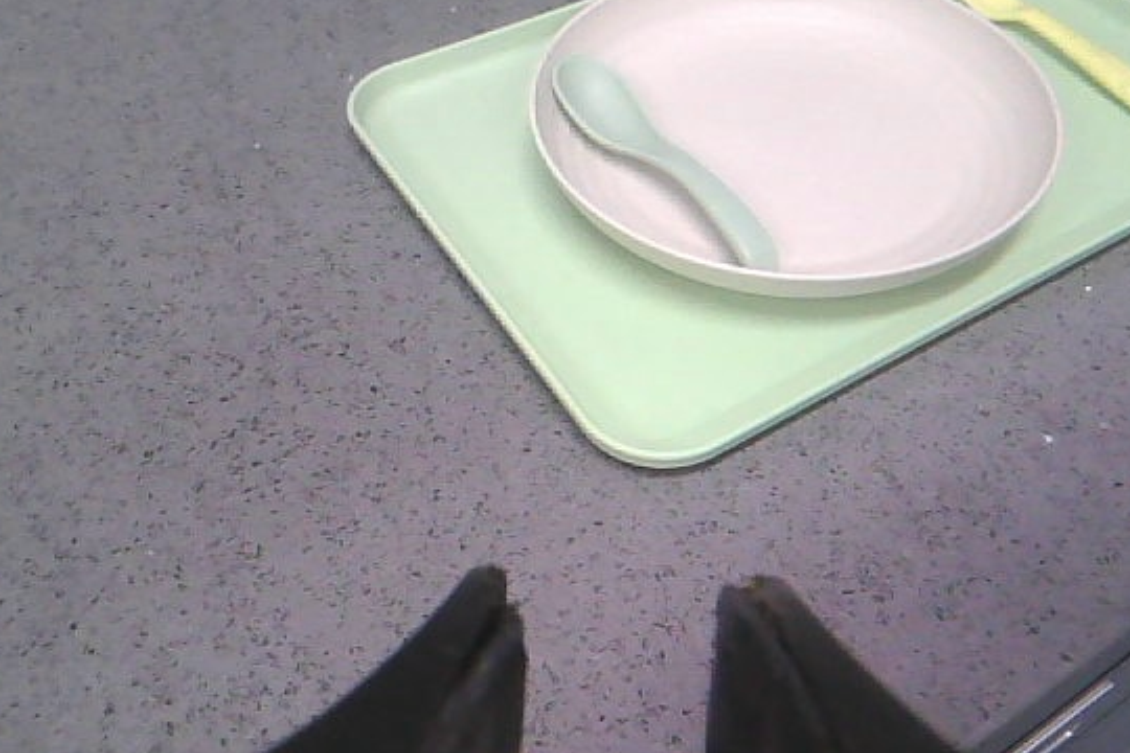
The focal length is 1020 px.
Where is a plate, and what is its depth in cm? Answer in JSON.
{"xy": [877, 120], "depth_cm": 47.1}
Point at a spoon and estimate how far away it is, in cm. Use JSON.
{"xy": [593, 93], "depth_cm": 45.8}
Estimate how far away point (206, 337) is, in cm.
39.3
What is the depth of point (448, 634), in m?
0.10
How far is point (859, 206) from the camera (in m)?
0.43
